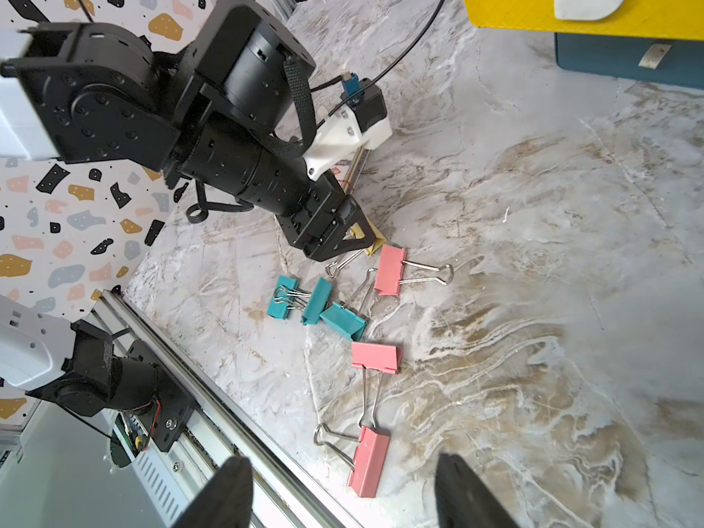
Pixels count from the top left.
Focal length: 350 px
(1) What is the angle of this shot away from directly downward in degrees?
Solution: 40
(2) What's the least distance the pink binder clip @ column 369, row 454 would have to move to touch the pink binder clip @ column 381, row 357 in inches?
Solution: 1.9
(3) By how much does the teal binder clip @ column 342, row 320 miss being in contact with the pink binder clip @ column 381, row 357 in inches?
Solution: 0.4
